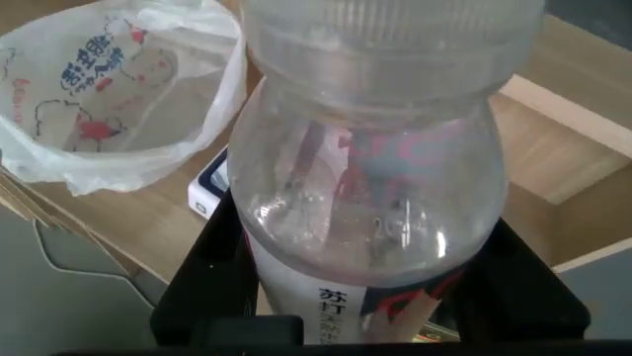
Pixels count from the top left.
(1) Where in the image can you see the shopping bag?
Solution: <118, 89>
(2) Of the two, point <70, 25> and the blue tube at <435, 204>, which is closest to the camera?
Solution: I don't see the blue tube anywhere in the frame.
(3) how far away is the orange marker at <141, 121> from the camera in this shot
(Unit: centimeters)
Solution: The camera can't see the orange marker from here.
